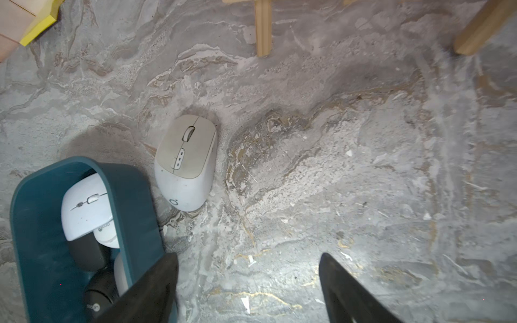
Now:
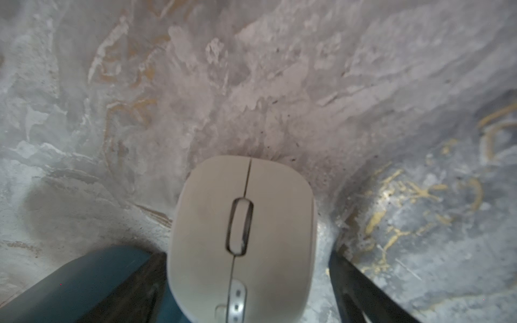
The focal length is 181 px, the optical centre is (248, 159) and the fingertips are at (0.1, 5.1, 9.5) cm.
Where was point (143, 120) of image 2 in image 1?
[163, 103]
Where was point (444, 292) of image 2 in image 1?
[265, 189]
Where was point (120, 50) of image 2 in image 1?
[165, 78]
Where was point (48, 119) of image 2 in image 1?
[118, 97]
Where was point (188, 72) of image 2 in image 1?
[187, 89]
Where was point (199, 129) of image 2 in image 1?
[185, 110]
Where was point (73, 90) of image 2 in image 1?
[138, 87]
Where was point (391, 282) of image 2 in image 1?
[247, 185]
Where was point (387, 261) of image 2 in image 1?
[246, 173]
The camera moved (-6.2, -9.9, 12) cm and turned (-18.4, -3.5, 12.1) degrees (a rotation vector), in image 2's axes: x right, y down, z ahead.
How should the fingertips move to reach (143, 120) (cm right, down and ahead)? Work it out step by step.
Same point in image 1: (163, 103)
Lens distortion: small, but non-square pixels can throw off triangulation
Depth ≈ 9.8 cm
Right of the camera = (x − centre x) × depth / focal length = (143 − 248) × 9.8 / 181 = -5.7 cm
Down from the camera = (y − centre y) × depth / focal length = (120 − 159) × 9.8 / 181 = -2.1 cm
Offset = (right, down, depth) − fingertips = (-5.7, -2.1, 9.8) − (0.1, 5.1, 9.5) = (-5.8, -7.2, 0.3) cm
If I closed now, would that point be between the fingertips? no
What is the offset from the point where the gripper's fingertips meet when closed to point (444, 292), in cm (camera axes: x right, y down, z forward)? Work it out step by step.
Same point in image 1: (265, 189)
Lens distortion: small
Without the rotation = (265, 189) rotated by (18.4, 3.5, -12.1) degrees = (276, 125)
Disparity in x = 276 − 444 = -168 px
Pixels from centre = 276 − 248 = 28 px
Depth = (focal length × move right − pixels from centre × move ahead) / disparity = (181 × (-6.2) − 28 × 12) / (-168) = (-1122.2 − 336) / (-168) = -1458.2 / (-168) = 8.7 cm
Right of the camera ≈ 9.4 cm
Down from the camera ≈ 6.0 cm
Offset = (right, down, depth) − fingertips = (9.4, 6.0, 8.7) − (0.1, 5.1, 9.5) = (9.3, 0.9, -0.8) cm
If I closed now, would that point be between the fingertips? no
